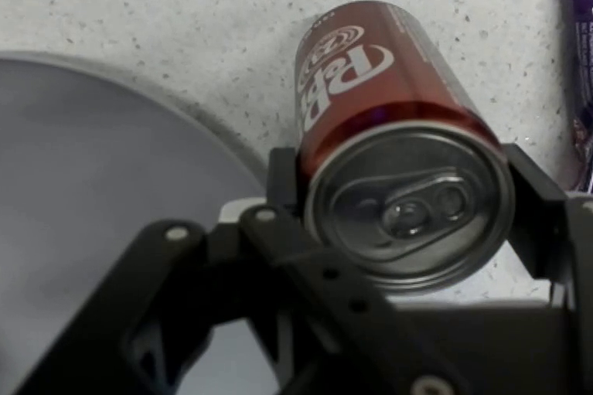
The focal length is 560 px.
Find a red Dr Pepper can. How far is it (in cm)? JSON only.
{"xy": [404, 168], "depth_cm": 14.4}
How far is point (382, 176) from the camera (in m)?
0.145
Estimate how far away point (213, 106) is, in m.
0.255
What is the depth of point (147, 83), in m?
0.251
